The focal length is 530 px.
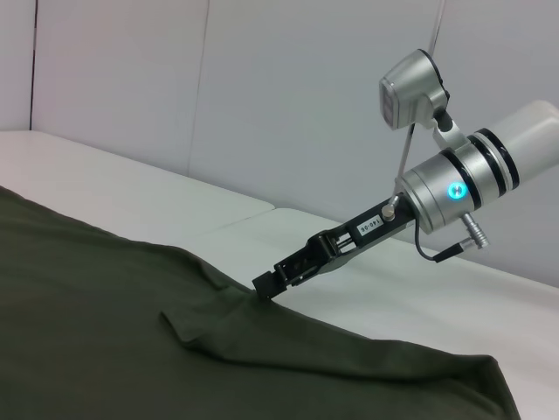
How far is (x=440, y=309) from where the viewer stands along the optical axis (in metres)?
0.59

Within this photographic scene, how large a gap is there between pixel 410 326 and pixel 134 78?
71.9cm

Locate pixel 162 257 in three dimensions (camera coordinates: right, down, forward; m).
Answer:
(-0.120, 0.047, 0.574)

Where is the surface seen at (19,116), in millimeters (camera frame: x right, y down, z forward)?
(-516, -197, 1092)

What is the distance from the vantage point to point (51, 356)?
38.0cm

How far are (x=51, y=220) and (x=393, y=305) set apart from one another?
1.327 feet

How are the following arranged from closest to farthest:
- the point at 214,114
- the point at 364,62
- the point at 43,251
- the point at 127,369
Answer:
1. the point at 127,369
2. the point at 43,251
3. the point at 364,62
4. the point at 214,114

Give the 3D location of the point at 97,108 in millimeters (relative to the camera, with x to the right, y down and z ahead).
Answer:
(-347, -206, 1056)

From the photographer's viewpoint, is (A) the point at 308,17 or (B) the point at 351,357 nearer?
(B) the point at 351,357

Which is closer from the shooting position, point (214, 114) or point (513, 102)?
point (513, 102)

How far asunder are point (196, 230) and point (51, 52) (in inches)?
23.87

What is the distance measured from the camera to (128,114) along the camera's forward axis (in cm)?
102.8

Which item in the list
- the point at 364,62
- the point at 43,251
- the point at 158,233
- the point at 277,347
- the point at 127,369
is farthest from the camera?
the point at 364,62

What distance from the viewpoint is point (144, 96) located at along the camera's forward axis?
1005mm

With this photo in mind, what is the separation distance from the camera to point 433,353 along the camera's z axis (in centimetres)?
45.4

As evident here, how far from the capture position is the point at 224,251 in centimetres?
64.9

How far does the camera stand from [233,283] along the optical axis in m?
0.53

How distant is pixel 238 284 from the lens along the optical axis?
20.72 inches

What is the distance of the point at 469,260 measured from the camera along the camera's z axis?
2.612 ft

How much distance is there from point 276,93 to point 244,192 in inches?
7.19

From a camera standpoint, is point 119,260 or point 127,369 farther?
point 119,260

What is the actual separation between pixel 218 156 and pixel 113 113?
0.24m

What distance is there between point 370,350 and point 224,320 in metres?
0.13
